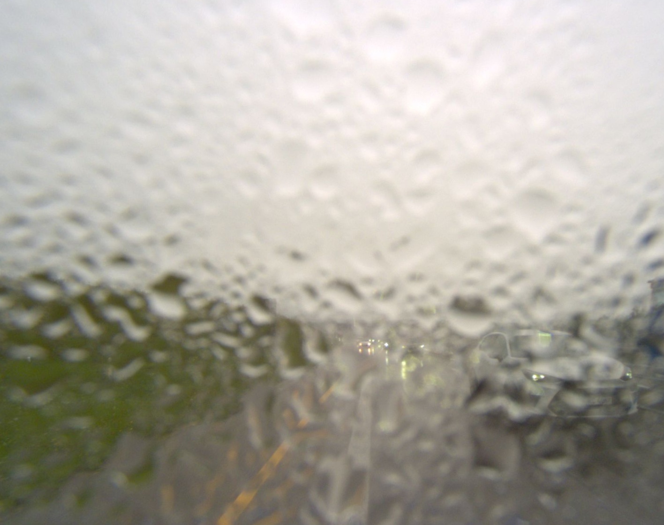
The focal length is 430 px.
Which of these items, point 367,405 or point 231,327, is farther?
point 231,327

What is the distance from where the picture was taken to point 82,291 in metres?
36.8

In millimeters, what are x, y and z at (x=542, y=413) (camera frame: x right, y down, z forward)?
(3656, 2565, 6751)

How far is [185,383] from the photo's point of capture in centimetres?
1912

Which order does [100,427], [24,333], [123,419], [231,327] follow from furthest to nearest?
1. [24,333]
2. [231,327]
3. [123,419]
4. [100,427]

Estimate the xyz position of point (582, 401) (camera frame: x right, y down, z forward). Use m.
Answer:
(4.32, 2.35, 6.67)

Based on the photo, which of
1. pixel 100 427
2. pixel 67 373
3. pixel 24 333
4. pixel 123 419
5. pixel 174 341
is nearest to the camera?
pixel 100 427

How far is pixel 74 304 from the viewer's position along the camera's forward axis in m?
34.2

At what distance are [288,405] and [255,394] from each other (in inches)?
129

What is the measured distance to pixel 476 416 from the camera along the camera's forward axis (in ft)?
26.1

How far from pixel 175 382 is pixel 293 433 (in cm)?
1379

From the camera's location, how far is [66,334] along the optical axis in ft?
99.2

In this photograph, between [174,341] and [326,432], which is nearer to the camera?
[326,432]

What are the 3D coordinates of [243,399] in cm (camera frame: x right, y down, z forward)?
(-248, 391, 1193)

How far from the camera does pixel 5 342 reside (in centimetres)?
2671

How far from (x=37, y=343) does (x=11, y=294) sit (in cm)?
606

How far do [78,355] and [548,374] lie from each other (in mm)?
29886

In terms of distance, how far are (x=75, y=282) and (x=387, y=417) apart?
38859mm

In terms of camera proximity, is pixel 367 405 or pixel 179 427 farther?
pixel 367 405

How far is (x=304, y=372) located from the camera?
69.8ft

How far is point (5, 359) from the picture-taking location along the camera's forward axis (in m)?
25.5

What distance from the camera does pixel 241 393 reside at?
39.4ft

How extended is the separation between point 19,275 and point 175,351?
458 inches
